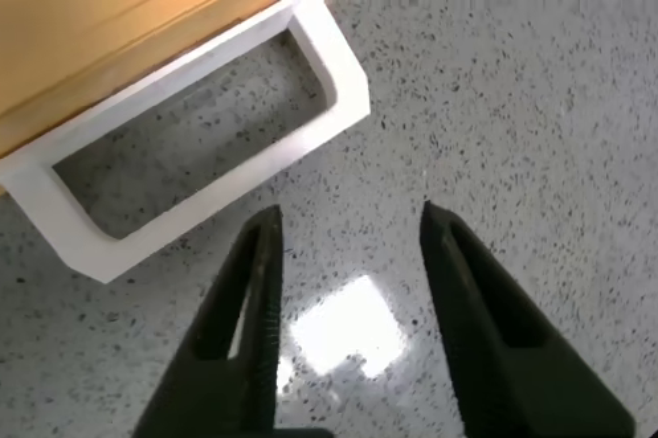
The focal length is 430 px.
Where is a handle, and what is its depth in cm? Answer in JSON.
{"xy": [99, 256], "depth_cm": 16.5}
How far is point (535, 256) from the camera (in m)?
0.26
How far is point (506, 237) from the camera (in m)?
0.26
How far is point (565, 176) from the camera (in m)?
0.26
